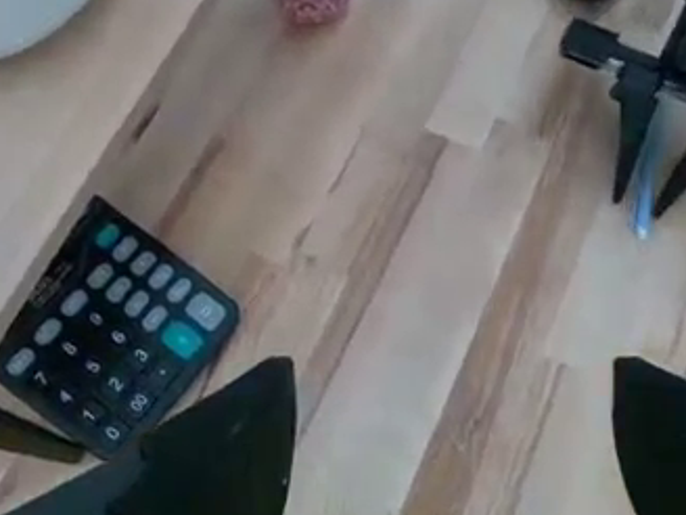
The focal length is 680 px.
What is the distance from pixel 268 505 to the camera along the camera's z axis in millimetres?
91

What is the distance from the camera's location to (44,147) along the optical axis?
299 mm

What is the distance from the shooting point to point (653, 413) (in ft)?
0.287

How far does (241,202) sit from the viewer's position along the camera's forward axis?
1.520 feet

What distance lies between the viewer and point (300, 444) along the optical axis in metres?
0.402

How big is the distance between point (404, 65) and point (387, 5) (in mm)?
58

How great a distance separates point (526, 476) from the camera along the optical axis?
0.391 m

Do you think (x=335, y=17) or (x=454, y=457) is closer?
(x=454, y=457)

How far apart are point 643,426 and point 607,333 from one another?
0.360m

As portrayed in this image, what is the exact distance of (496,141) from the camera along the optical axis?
0.481 m

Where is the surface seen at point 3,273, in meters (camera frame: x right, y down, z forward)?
(-0.135, 0.007, 0.281)

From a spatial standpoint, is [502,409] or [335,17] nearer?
[502,409]

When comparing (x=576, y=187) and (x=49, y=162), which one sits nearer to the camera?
(x=49, y=162)

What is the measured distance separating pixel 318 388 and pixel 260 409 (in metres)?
0.334

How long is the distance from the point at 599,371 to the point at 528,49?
251 mm

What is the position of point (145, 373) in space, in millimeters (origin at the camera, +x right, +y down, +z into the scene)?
(-117, 70, 412)

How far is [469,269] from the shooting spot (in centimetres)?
44.4
